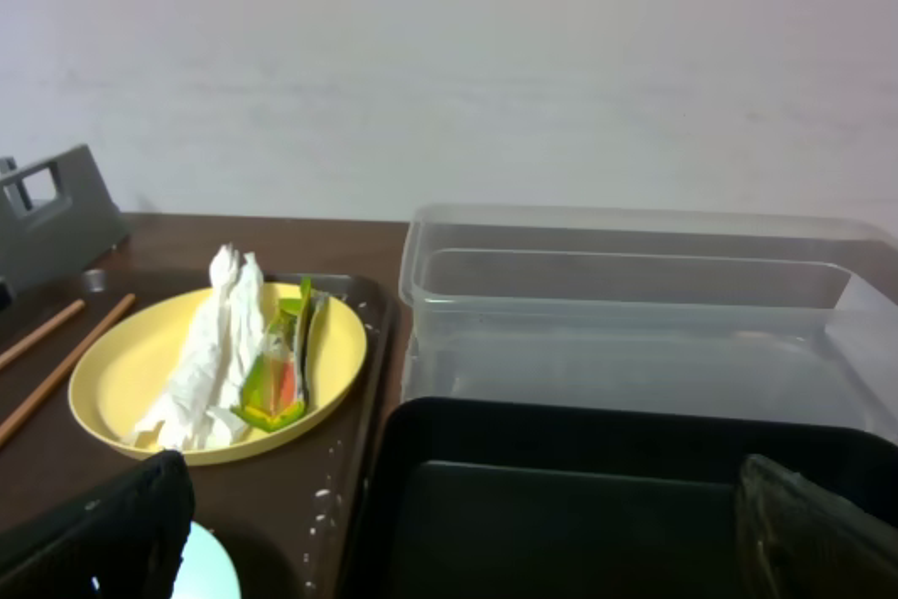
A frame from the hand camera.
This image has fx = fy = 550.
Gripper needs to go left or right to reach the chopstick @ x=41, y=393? left
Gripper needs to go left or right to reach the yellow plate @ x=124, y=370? left
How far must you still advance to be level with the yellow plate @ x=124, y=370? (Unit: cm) around 24.1 cm
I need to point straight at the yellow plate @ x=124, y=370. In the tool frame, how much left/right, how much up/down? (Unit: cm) left 22.5 cm and down 12.4 cm
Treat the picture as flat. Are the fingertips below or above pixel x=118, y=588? above
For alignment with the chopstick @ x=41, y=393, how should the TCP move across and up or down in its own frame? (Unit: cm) left 26.5 cm and down 12.6 cm
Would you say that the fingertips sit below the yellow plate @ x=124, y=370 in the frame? yes
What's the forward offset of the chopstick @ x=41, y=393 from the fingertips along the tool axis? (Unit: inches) around 8.5 in
